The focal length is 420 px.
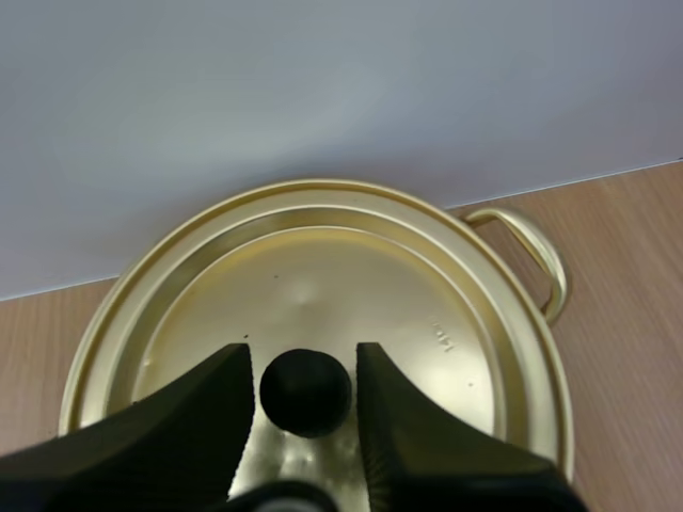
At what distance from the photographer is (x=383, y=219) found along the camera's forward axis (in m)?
0.17

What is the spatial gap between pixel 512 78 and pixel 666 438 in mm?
197

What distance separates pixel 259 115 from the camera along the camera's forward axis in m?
0.14

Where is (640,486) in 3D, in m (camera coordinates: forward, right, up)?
(0.202, 0.143, -0.114)

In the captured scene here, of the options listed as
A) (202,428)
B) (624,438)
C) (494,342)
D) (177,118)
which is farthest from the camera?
(624,438)

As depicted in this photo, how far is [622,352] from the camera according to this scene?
0.22 meters

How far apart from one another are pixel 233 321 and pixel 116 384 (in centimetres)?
4.5

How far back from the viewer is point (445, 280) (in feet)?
0.53

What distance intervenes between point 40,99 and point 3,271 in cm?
12.8

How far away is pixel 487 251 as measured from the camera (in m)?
0.16

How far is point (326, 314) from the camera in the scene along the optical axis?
157 millimetres

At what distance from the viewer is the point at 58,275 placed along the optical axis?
0.21 meters

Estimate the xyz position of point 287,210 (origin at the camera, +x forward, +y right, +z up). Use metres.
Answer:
(0.162, -0.024, 0.017)

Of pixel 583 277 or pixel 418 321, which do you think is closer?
pixel 418 321

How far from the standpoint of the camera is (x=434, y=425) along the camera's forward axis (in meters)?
0.07

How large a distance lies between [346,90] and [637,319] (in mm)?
209

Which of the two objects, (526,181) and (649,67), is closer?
(649,67)

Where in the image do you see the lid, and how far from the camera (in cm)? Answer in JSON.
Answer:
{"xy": [375, 289], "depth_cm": 16.1}
